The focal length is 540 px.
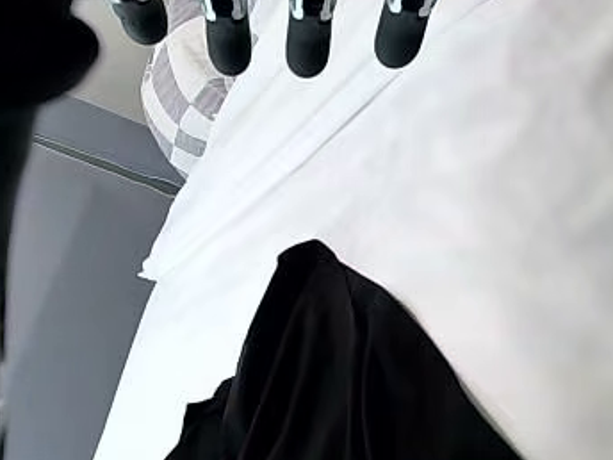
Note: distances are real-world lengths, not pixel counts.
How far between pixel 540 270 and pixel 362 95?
24.9 cm

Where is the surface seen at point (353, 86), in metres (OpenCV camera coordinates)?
(0.041, -0.127, 0.470)

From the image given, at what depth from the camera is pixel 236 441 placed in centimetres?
30.4

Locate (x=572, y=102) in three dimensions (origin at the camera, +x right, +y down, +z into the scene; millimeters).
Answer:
(130, -63, 269)

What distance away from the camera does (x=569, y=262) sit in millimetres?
240

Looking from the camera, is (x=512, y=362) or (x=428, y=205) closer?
(x=512, y=362)

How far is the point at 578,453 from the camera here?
0.691ft

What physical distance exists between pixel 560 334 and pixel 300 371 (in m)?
0.127

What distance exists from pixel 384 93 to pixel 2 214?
38.2 centimetres

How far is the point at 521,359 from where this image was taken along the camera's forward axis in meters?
0.233

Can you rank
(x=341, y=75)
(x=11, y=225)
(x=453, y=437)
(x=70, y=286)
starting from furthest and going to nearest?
(x=70, y=286) > (x=341, y=75) > (x=453, y=437) > (x=11, y=225)

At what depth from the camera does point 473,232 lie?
27.6 cm

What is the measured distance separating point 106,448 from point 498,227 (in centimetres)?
73.0

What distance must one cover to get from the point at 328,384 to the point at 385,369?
0.033 meters

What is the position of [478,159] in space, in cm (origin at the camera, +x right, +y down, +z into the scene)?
(9.3, -3.9, 29.6)

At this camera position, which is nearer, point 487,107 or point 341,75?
point 487,107

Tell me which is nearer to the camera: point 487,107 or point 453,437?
point 453,437

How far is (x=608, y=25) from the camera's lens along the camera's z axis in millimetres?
274

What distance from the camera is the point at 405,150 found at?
35.6 centimetres

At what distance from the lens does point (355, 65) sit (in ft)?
1.587

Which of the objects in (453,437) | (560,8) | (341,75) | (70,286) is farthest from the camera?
(70,286)

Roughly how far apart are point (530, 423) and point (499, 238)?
84mm

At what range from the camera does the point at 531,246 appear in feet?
0.824
